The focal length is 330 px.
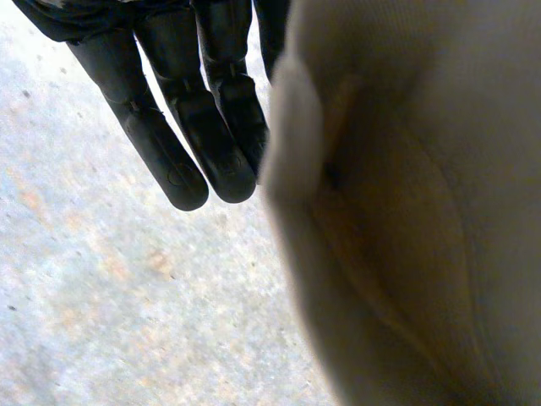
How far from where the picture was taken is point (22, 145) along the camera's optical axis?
496 mm

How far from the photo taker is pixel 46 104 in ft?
1.68

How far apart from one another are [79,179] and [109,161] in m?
0.05

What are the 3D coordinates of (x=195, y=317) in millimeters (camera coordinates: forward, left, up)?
(488, 112, -165)

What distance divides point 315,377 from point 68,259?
0.41 metres

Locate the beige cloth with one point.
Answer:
(405, 212)

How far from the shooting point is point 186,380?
1.547 ft

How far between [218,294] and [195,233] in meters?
0.10

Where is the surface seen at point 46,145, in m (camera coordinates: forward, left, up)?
(0.501, 0.342, 0.093)

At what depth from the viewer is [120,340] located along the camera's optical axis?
468mm

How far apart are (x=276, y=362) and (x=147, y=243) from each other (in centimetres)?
26.3

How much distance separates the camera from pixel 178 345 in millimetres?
478

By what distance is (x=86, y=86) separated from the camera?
526 mm

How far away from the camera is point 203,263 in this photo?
1.651 ft

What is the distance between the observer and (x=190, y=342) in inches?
18.95
